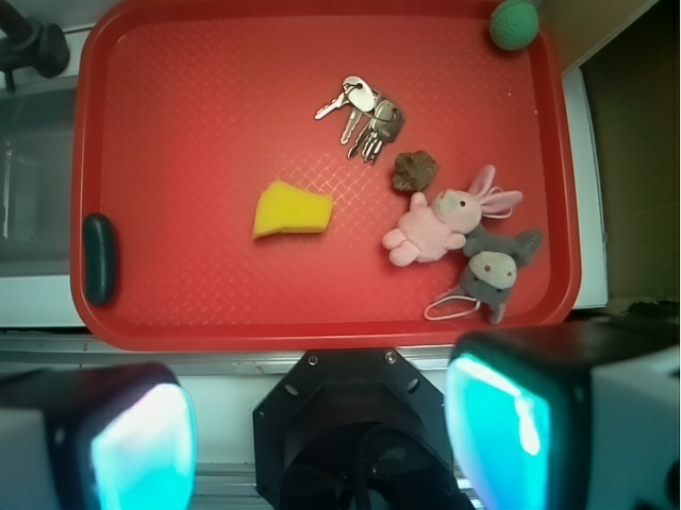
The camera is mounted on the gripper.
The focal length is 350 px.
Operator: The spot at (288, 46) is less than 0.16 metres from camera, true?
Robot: No
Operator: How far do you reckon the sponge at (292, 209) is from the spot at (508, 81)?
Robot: Somewhere around 0.219 metres.
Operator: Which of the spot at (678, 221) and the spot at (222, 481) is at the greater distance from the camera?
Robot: The spot at (222, 481) sits farther back.
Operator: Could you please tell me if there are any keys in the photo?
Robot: Yes, there is a bunch of metal keys.
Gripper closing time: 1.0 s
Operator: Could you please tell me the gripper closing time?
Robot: The gripper closing time is 1.0 s.
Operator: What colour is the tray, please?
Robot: The tray is red.
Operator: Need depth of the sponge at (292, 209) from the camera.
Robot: About 0.266 metres.
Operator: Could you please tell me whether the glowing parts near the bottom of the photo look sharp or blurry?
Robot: The glowing parts near the bottom look blurry.
